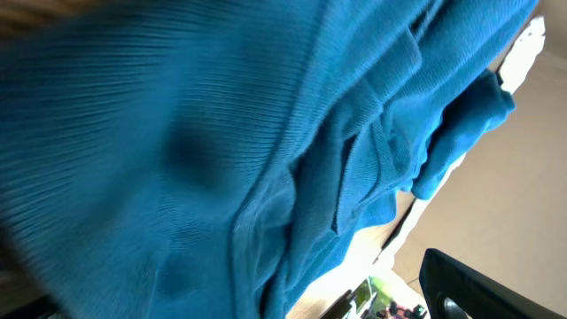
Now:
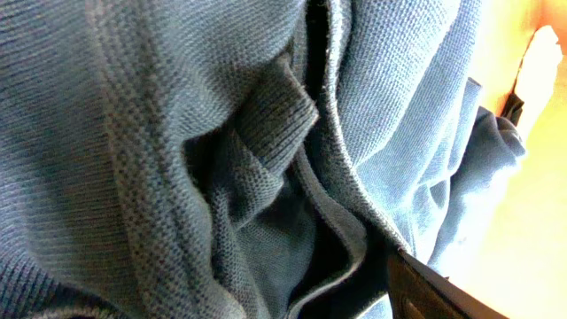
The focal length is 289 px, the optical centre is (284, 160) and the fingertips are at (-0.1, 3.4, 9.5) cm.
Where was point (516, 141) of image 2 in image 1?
[509, 98]
